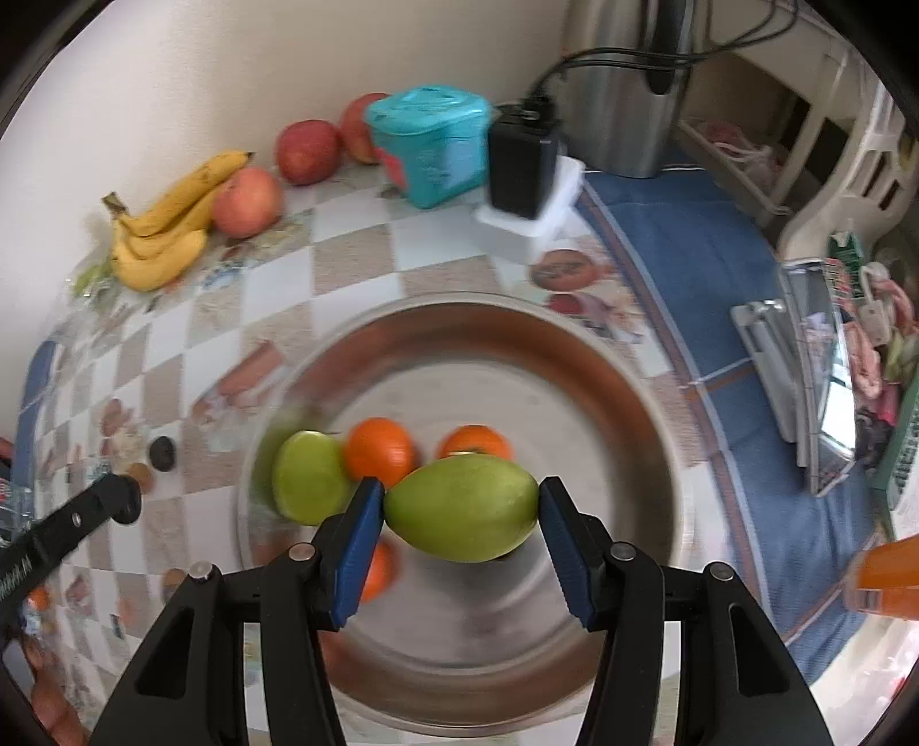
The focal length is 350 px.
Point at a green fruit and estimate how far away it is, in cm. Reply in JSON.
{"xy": [467, 506], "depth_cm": 9.7}
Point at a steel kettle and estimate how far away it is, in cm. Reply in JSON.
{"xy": [617, 112], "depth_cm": 21.9}
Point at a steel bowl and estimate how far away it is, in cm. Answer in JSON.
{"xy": [483, 648], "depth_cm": 15.2}
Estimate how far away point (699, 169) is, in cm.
27.5
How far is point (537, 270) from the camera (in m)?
0.23
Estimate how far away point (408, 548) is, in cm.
17.6
